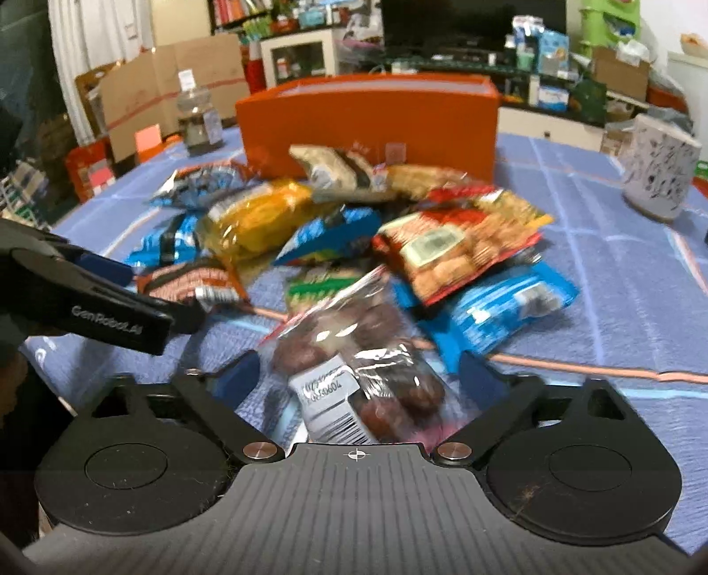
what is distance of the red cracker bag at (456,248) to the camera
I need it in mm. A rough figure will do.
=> about 177 mm
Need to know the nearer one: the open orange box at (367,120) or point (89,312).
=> point (89,312)
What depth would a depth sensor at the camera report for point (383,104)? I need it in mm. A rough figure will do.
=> about 275 mm
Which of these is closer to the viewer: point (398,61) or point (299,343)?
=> point (299,343)
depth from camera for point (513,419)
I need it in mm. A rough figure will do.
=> about 66 mm
